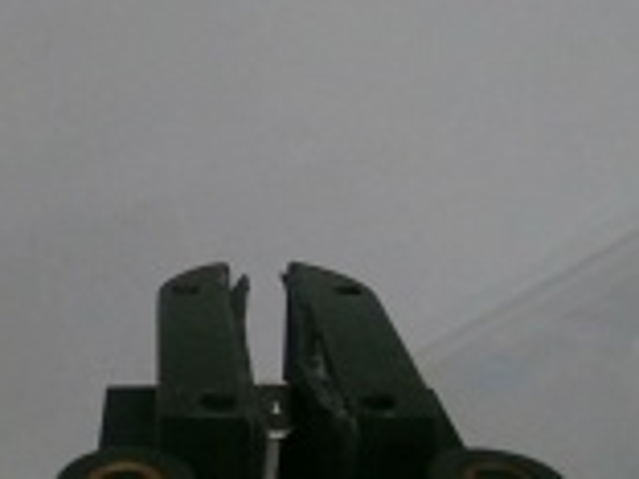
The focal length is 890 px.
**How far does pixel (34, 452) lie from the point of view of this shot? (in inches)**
5.6

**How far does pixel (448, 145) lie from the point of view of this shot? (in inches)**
7.4

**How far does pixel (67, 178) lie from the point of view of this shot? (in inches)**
6.6

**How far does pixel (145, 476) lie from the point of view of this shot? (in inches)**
2.8

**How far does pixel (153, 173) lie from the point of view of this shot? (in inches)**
6.7

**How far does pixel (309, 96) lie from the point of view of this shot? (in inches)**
7.3

